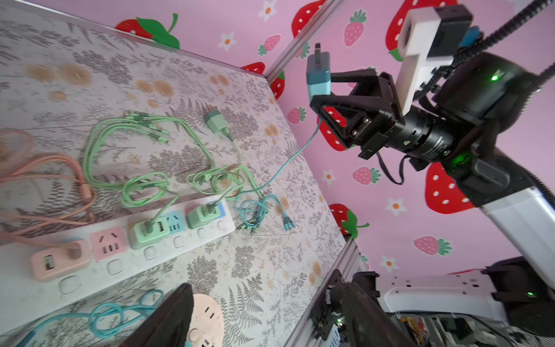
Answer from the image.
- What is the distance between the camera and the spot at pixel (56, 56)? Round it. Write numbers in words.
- thirty-two centimetres
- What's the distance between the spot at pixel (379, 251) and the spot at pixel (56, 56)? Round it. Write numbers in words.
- ninety-nine centimetres
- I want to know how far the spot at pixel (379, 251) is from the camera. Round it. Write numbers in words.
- seventy-five centimetres
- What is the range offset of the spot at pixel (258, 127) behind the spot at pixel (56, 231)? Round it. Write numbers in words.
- thirty-nine centimetres
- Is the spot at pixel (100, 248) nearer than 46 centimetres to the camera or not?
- yes
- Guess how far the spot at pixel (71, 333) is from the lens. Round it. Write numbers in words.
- twenty-three centimetres
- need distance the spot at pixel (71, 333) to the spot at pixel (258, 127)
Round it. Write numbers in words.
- fifty-seven centimetres
